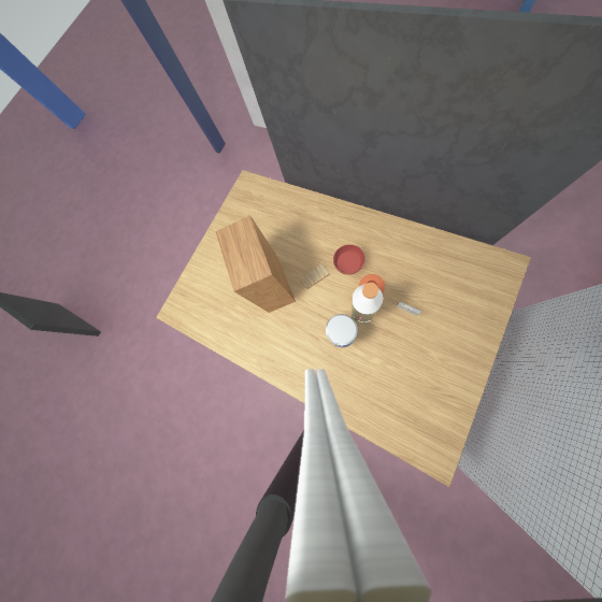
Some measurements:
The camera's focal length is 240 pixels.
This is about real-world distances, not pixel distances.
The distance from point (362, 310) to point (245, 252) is 28 centimeters.
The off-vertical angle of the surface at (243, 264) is 90°.
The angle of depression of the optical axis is 72°.
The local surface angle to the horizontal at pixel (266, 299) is 90°.
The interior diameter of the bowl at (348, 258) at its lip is 9 centimeters.
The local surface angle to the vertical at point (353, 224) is 90°.
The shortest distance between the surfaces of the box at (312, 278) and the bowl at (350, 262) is 2 centimeters.
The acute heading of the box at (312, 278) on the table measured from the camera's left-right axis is 32°.
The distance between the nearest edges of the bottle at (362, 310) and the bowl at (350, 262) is 7 centimeters.
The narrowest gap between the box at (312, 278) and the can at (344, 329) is 13 centimeters.
